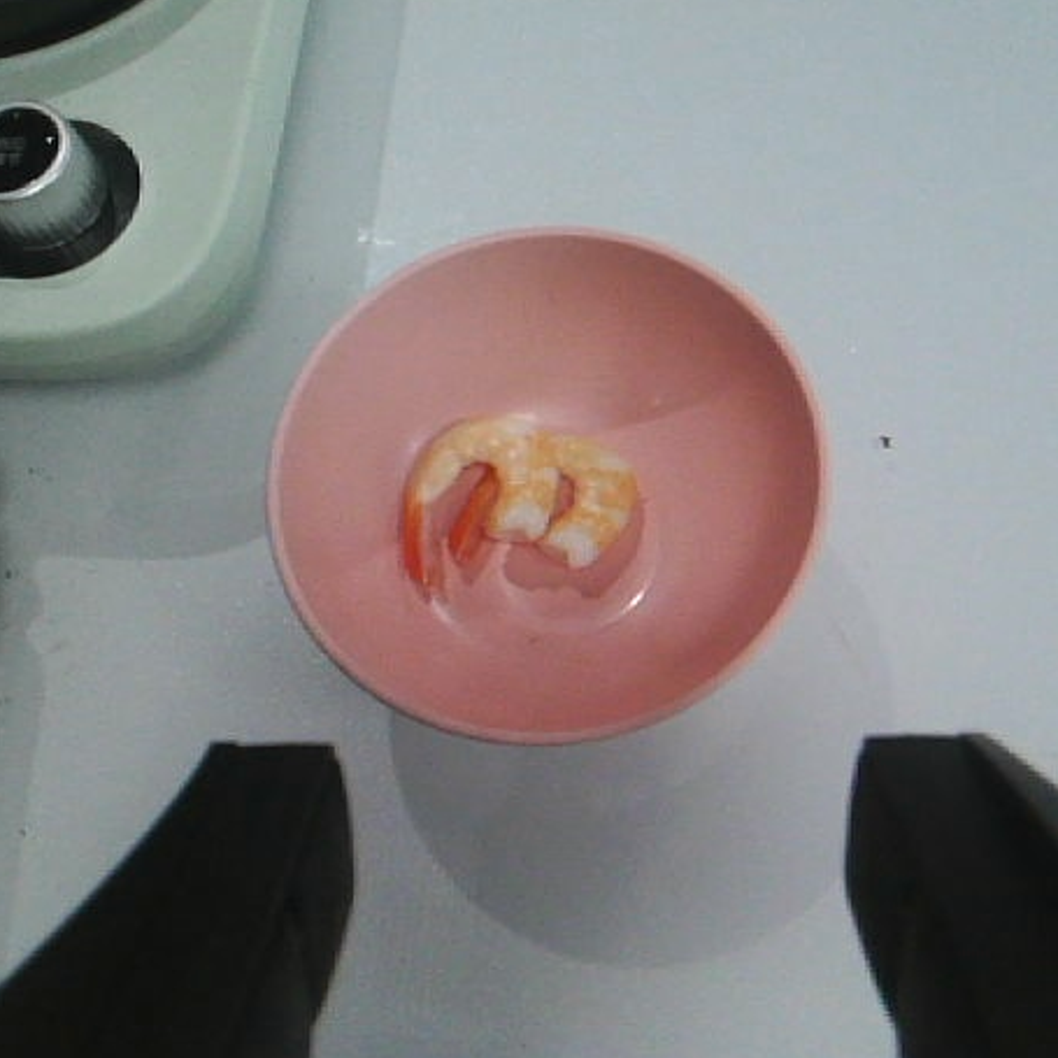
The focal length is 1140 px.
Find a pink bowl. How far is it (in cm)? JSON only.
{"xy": [598, 333], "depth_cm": 31.7}
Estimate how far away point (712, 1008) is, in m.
0.281
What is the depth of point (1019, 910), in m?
0.087
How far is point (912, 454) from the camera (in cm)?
33.3
